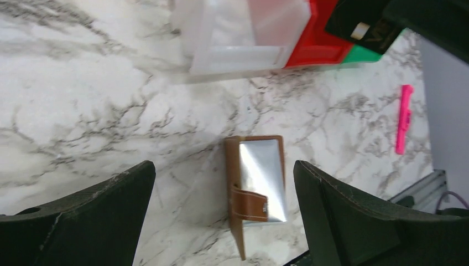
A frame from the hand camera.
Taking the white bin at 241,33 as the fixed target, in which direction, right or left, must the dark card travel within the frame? Left
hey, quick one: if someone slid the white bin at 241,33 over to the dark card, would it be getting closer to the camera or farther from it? Closer
